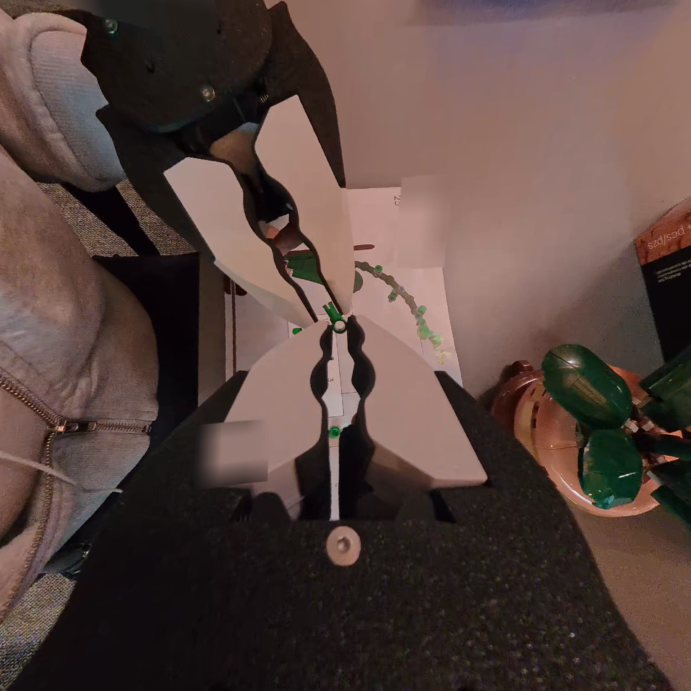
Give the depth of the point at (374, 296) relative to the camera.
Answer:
9.2 inches
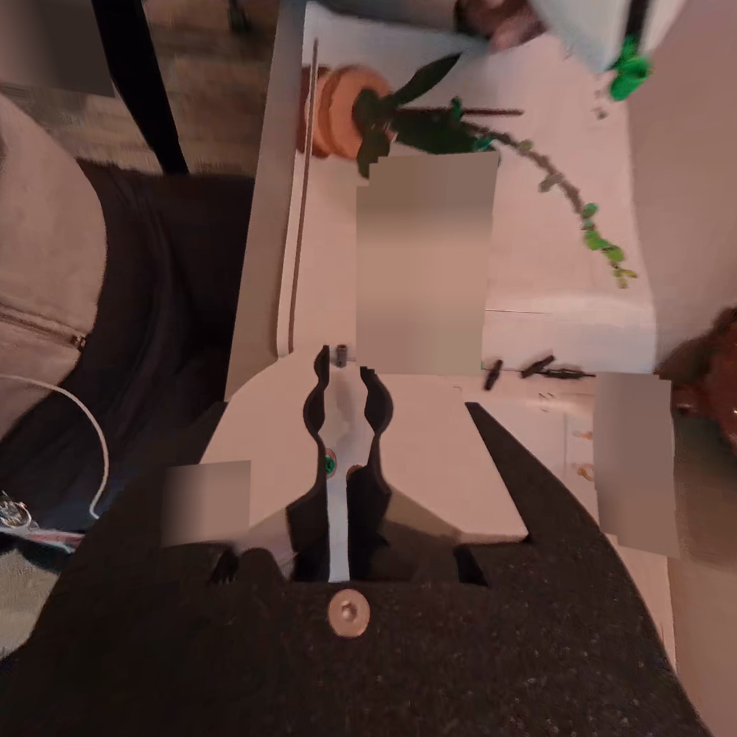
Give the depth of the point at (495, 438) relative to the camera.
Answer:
3.3 inches
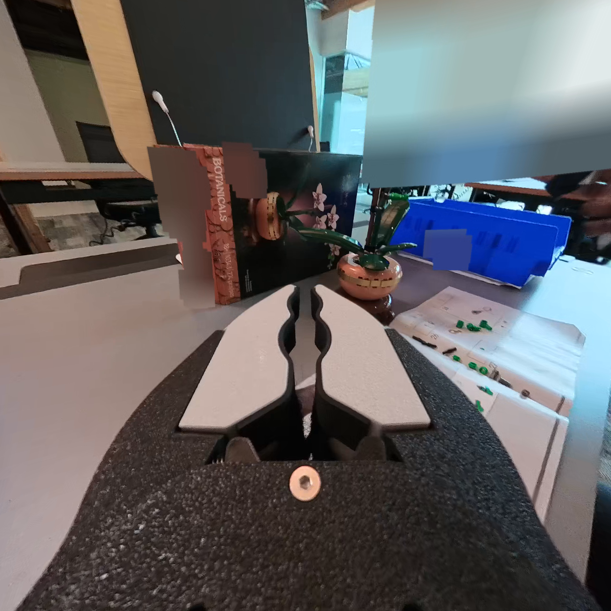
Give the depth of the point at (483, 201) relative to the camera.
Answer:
68.9 inches
